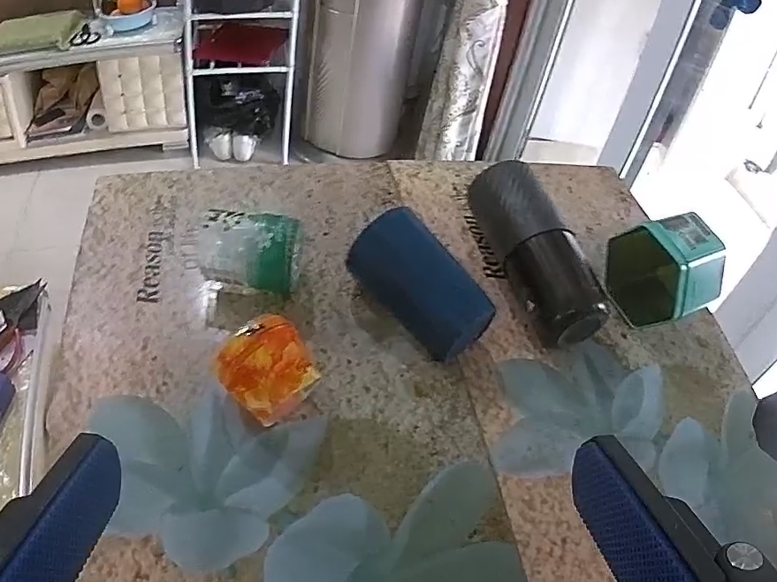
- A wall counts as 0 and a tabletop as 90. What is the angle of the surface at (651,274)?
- 3 degrees
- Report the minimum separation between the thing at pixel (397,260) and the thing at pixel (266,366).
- 94 mm
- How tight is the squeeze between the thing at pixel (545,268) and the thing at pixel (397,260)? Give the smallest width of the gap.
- 52 mm
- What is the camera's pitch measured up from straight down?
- 42 degrees
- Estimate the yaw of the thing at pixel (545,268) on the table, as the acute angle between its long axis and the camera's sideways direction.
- 70 degrees
